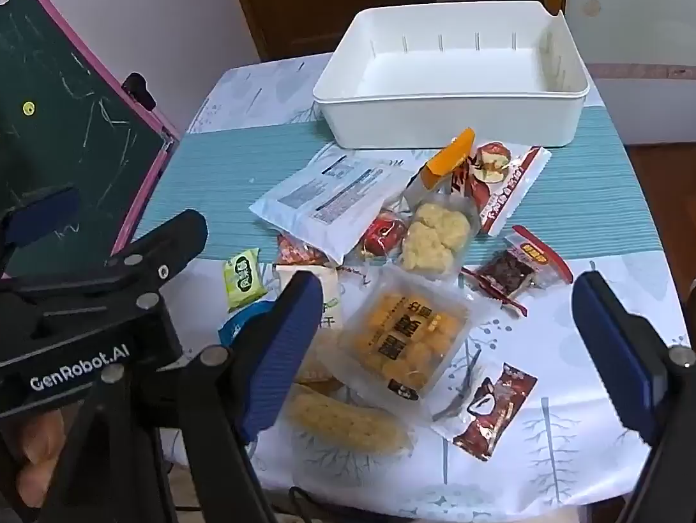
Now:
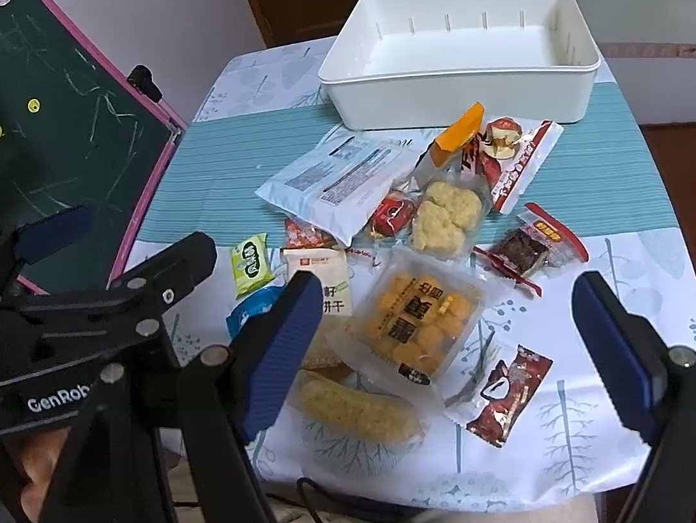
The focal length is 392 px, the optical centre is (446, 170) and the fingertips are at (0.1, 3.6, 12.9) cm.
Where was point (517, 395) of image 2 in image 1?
[502, 411]
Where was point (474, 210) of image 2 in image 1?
[462, 232]
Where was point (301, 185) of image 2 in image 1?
[294, 203]
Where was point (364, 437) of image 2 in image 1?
[354, 448]
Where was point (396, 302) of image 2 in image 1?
[386, 319]
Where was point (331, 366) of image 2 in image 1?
[322, 380]
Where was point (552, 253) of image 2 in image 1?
[537, 275]
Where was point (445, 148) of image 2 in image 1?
[436, 172]
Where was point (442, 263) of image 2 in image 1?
[431, 283]
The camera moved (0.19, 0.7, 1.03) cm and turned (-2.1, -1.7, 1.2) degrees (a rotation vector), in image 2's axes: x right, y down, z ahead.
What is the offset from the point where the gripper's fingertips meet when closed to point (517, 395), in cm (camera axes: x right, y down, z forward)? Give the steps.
Same point in image 1: (502, 411)
Lens distortion: too large to triangulate
Depth ≈ 25.9 cm
Right of the camera ≈ 5.4 cm
Down from the camera ≈ 17.1 cm
From the fingertips = (right, down, depth) - fingertips = (5.4, 17.1, 25.9) - (0.1, 3.6, 12.9) = (5.3, 13.5, 13.0) cm
Would closing now pinch that exact spot? no
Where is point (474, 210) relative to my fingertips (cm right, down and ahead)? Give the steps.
Same point in image 1: (462, 232)
Lens distortion: small
With the camera's turn undone = (462, 232) rotated by (2.1, 1.7, -1.2) degrees = (475, 217)
Disparity in y = 217 - 210 = 7 px, too small to triangulate
Depth ≈ 34.3 cm
Right of the camera = (x - centre x) · depth / focal length = (474 - 446) · 34.3 / 392 = 2.4 cm
Down from the camera = (y - centre y) · depth / focal length = (210 - 170) · 34.3 / 392 = 3.5 cm
From the fingertips = (right, down, depth) - fingertips = (2.4, 3.5, 34.3) - (0.1, 3.6, 12.9) = (2.3, -0.1, 21.4) cm
Would closing now pinch that exact spot? no
